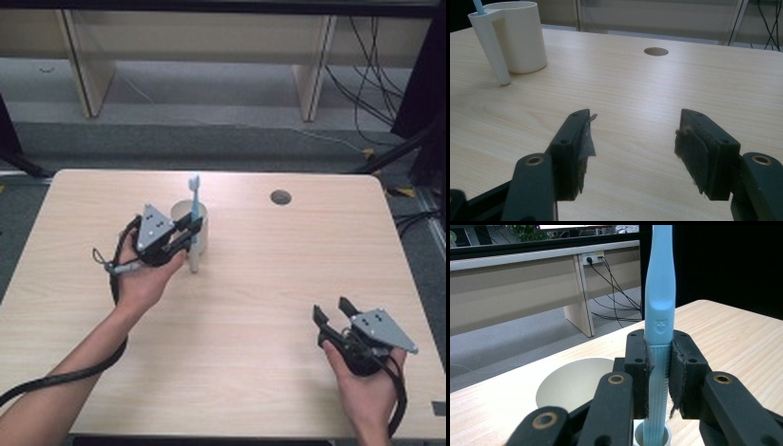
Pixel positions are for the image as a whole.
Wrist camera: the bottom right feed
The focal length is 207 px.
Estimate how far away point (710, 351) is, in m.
0.355
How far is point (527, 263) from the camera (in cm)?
121.2
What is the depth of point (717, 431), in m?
0.067
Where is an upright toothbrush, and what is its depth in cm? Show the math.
Position in the image: (659, 298)
Opposite edges: (644, 331), (672, 332)
Span in pixels = √((672 - 644)² + (332 - 331)²) = 28 px
Actual span ≈ 1.2 cm
Distance from the camera = focal length · actual span / span in pixels = 207 · 1.2 / 28 = 8.9 cm
